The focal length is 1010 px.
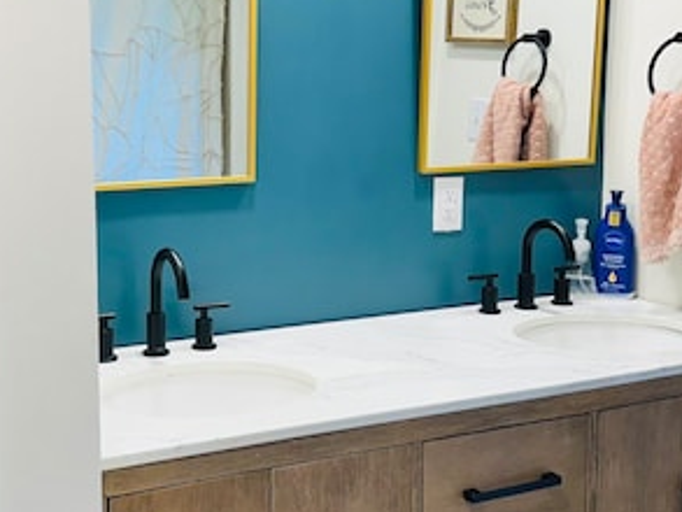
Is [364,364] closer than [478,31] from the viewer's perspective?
Yes

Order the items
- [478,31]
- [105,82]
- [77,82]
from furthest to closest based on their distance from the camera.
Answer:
[478,31]
[105,82]
[77,82]

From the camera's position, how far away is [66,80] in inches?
42.9

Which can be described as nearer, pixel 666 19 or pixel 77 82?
pixel 77 82

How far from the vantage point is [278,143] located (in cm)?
214

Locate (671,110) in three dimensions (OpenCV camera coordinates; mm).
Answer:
(734, -329, 2343)

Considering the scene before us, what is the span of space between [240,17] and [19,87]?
102 centimetres

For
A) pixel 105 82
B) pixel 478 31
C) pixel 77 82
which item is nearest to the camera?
pixel 77 82

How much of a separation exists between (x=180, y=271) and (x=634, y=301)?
1217 mm

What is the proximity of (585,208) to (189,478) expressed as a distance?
4.82 feet

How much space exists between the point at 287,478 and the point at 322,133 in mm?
855

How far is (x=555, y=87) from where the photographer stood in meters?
2.51

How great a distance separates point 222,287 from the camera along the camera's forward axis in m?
2.12

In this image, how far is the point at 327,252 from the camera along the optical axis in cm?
225

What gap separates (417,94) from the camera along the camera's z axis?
231cm

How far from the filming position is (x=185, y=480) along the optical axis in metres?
1.51

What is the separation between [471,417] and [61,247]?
0.89 meters

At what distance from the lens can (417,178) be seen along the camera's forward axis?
2355 mm

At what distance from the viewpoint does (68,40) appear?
1083 millimetres

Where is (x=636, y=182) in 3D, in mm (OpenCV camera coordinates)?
(718, -184, 2569)

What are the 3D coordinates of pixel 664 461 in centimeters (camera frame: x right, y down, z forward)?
(61, 39, 205)

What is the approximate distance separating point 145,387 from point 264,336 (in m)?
0.34

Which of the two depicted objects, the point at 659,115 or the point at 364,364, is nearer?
the point at 364,364
